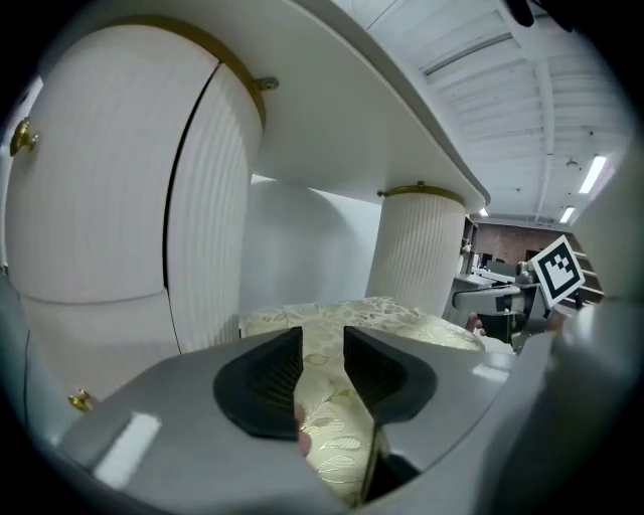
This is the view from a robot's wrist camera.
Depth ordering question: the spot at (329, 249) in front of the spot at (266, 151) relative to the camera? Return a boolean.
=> false
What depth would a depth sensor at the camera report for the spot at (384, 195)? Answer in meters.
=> 0.482
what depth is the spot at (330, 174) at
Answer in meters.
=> 0.425
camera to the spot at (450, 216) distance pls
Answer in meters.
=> 0.340
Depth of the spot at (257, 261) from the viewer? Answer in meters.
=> 0.597
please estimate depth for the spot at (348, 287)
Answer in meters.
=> 0.794
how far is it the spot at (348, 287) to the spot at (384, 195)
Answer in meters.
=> 0.495
